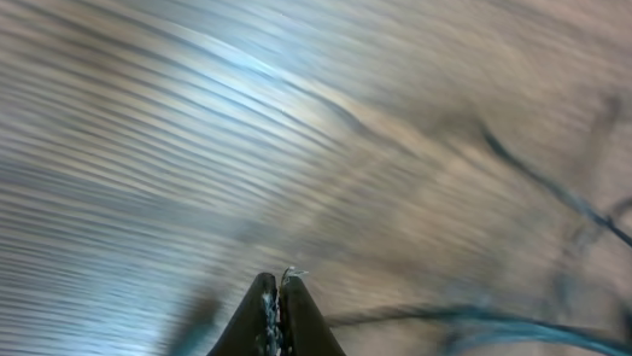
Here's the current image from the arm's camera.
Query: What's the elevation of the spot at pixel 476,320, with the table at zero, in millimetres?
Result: Approx. 0 mm
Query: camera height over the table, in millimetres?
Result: Approx. 176 mm
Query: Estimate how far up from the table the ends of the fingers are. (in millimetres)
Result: Approx. 92 mm
